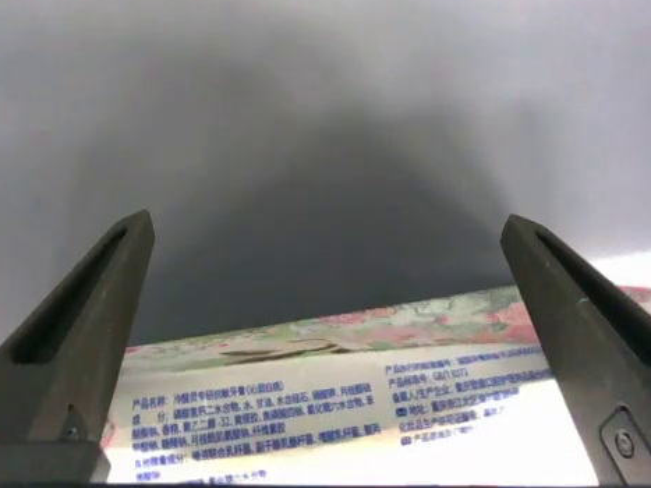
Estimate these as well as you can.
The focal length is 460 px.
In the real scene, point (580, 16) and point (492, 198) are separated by 92 mm, point to point.
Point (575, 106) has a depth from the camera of 193 mm.
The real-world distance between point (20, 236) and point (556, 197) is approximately 199 mm.
